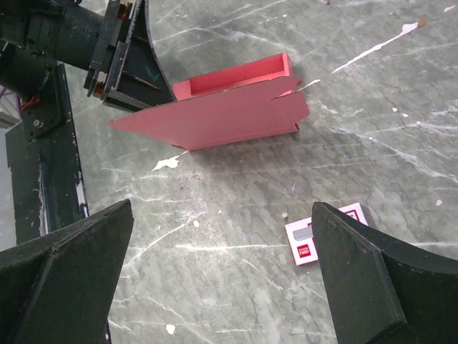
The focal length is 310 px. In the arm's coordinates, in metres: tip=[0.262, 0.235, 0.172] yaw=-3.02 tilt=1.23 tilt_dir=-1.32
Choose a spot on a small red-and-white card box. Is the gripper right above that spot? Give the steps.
Small red-and-white card box: at (298, 229)
Going straight down, the gripper lands at: (288, 243)
Gap right in the picture: about 0.013 m
Gap up in the picture: about 0.009 m
Picture right, in the arm's axes = (cos(yaw), sin(yaw)) = (cos(-3.02), sin(-3.02)) = (-0.993, -0.121)
Picture up, in the arm's axes = (-sin(yaw), cos(yaw)) = (0.121, -0.993)
Move = gap right * picture right + gap up * picture up = 0.013 * (-0.993, -0.121) + 0.009 * (0.121, -0.993) = (-0.012, -0.011) m
Goal = tip + move = (0.262, 0.235) + (-0.012, -0.011) = (0.250, 0.224) m
Distance to move = sqrt((-0.012)^2 + (-0.011)^2) = 0.016 m
Lined up (within 0.02 m)? 0.016 < 0.02, so yes
